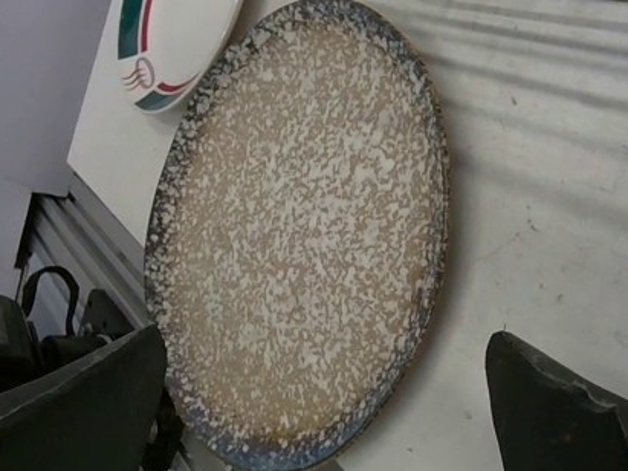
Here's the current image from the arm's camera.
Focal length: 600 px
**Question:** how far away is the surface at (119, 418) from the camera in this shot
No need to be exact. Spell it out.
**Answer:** twelve centimetres

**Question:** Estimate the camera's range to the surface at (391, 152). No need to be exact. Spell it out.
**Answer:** thirty centimetres

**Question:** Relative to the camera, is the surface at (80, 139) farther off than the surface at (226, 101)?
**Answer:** yes

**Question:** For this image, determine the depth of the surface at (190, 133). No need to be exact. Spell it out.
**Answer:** forty-five centimetres

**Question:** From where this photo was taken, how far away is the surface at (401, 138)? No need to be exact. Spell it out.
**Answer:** thirty centimetres

